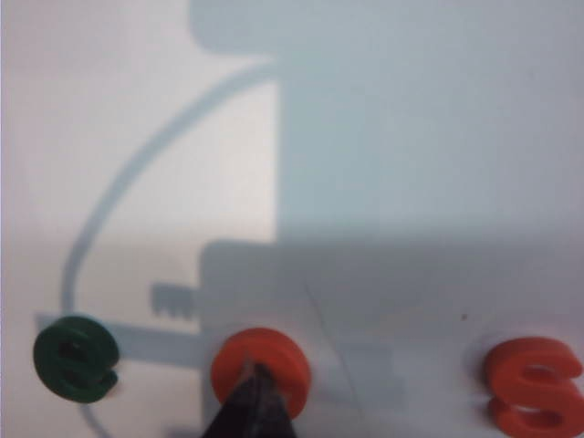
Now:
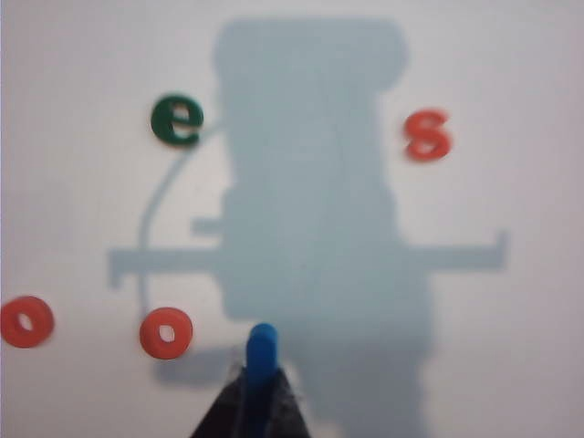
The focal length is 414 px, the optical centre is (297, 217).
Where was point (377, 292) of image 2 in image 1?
out of view
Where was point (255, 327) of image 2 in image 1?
out of view
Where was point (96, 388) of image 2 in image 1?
out of view
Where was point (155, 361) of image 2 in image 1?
out of view
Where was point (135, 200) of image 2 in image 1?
out of view
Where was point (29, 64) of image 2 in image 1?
out of view
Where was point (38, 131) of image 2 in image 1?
out of view
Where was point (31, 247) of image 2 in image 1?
out of view
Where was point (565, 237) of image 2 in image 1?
out of view
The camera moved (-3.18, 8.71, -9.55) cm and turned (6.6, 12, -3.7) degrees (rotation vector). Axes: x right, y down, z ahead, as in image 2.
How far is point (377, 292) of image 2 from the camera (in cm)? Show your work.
Match in image 1: out of view, so can't triangulate
Estimated depth ≈ 20.5 cm
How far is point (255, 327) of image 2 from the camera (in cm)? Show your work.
Match in image 1: out of view, so can't triangulate
Estimated depth ≈ 19.9 cm
